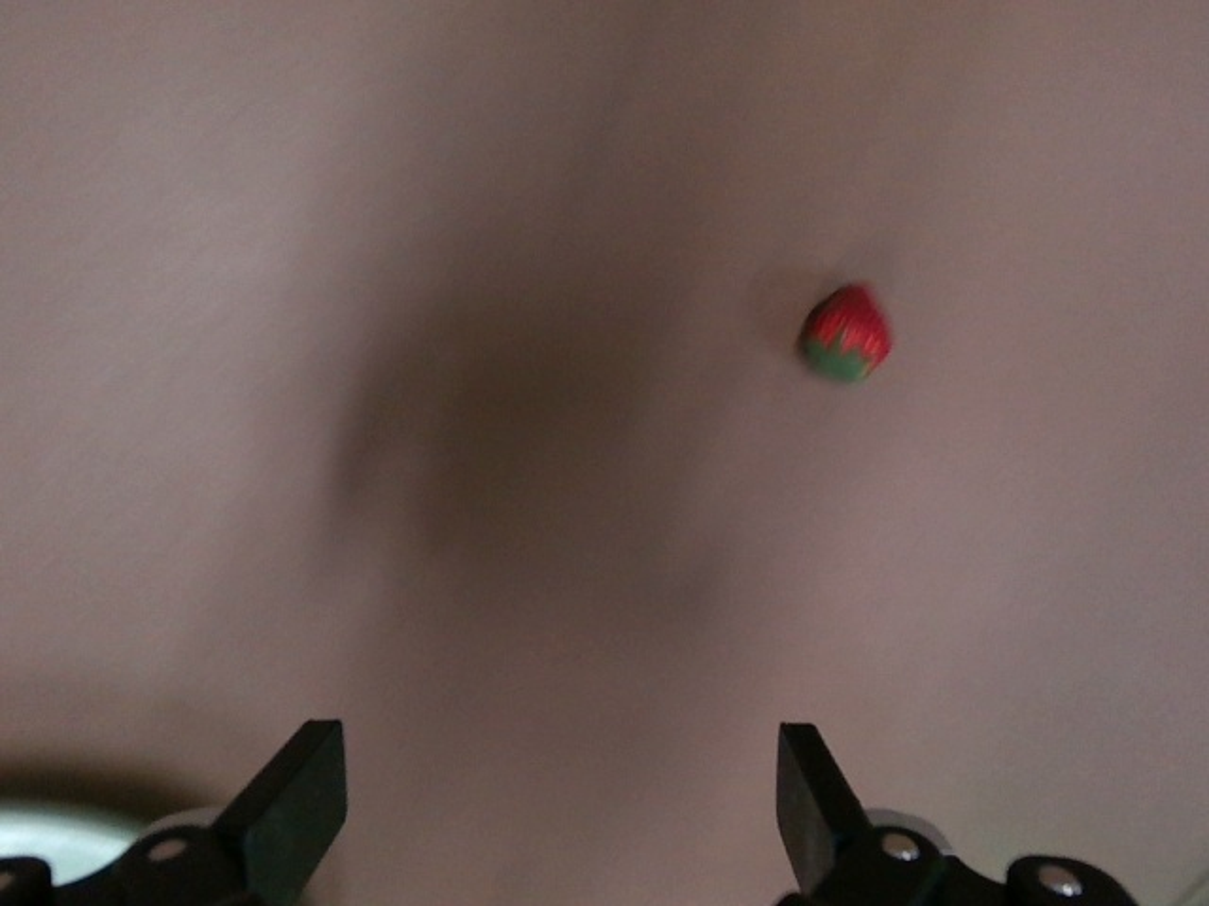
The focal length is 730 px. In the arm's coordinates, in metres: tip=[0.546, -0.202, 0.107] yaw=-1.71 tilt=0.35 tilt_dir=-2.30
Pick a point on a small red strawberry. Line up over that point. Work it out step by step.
Small red strawberry: pixel (845, 335)
Going straight down, the gripper lands at: (491, 552)
Offset right in the picture ~ 0.135 m
Offset up in the picture ~ 0.072 m
Picture right, in the arm's axes = (cos(yaw), sin(yaw)) = (cos(-1.71), sin(-1.71)) = (-0.139, -0.990)
Picture up, in the arm's axes = (-sin(yaw), cos(yaw)) = (0.990, -0.139)
Move = offset right * picture right + offset up * picture up = 0.135 * (-0.139, -0.990) + 0.072 * (0.990, -0.139) = (0.053, -0.144) m
Goal = tip + move = (0.546, -0.202) + (0.053, -0.144) = (0.599, -0.346) m
Distance to move = sqrt(0.053**2 + (-0.144)**2) = 0.153 m
Already lined up (within 0.02 m)? 0.153 >= 0.02, so no
